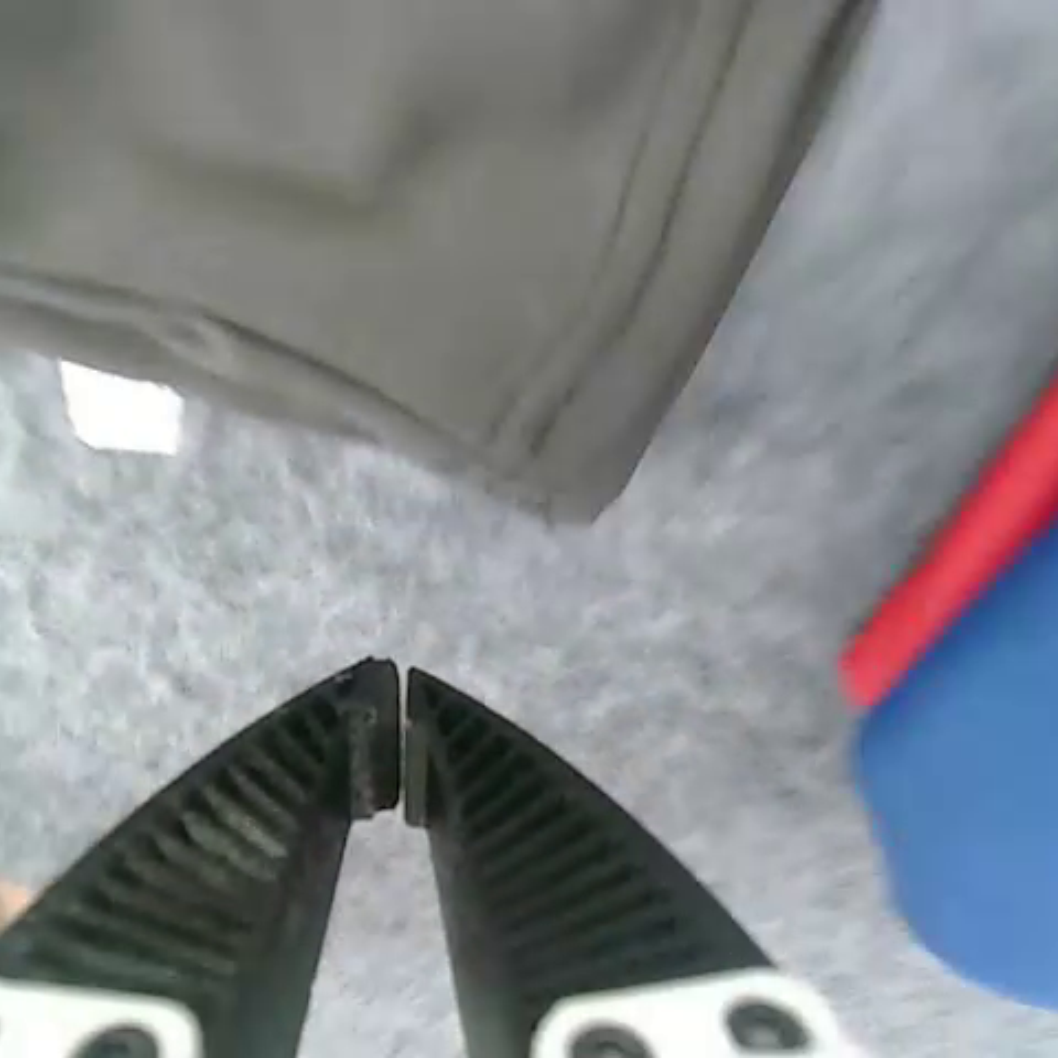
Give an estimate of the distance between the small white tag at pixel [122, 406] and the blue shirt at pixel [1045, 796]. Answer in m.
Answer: 0.152 m.
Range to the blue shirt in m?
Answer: 0.132 m.
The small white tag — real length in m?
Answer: 0.020 m.
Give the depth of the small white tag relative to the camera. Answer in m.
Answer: 0.171 m.
